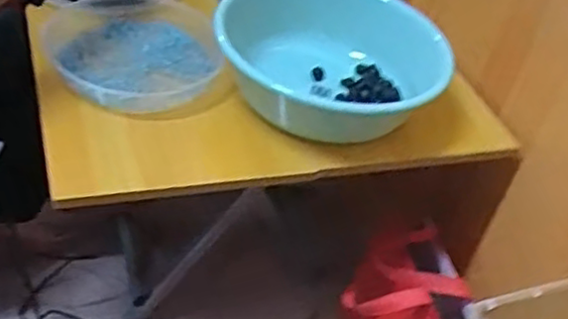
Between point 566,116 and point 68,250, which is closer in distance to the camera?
point 566,116

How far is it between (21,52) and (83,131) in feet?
0.542

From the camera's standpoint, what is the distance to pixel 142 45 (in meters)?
0.914

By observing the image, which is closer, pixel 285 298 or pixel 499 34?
pixel 499 34

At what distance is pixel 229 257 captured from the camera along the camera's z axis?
1.251m

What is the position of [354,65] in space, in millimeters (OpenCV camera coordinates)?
(97, -128, 952)

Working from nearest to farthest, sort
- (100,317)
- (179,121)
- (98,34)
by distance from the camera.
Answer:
(179,121), (98,34), (100,317)

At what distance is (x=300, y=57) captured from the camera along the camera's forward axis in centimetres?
93.9

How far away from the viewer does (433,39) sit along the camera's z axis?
34.91 inches

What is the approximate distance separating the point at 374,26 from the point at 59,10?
42.3 cm

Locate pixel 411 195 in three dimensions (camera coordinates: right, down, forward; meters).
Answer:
(0.212, 0.060, 1.148)

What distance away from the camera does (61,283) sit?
3.850 ft

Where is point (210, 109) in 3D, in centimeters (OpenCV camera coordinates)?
(-8.9, -6.1, 85.0)

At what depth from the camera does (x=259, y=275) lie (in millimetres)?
1263

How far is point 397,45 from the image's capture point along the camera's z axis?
929 mm

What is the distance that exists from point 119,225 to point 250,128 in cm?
48.3

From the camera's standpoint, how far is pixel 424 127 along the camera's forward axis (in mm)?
853

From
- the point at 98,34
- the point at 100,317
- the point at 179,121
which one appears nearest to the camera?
the point at 179,121

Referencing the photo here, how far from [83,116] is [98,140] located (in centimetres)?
4.1

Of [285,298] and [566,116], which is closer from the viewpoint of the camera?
[566,116]

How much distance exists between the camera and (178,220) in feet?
4.023

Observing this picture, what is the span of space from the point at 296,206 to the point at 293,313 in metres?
0.193

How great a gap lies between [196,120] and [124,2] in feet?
0.782
